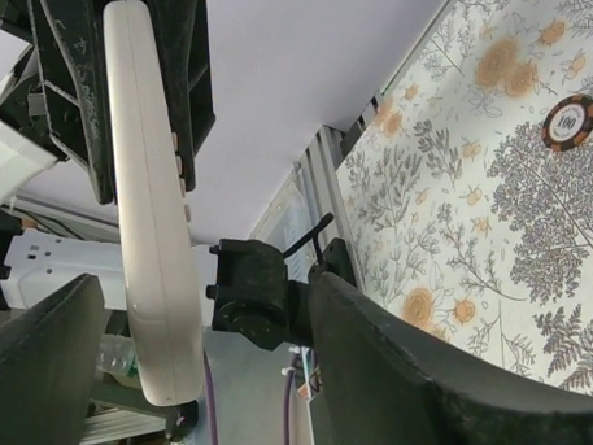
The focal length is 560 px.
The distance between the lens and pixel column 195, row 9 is 0.21 m.
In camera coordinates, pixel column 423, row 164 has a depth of 0.55 m.
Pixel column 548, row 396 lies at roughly 0.07 m from the camera.
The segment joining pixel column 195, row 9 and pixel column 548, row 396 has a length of 0.19 m.
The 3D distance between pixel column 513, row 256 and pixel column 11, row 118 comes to 0.35 m.
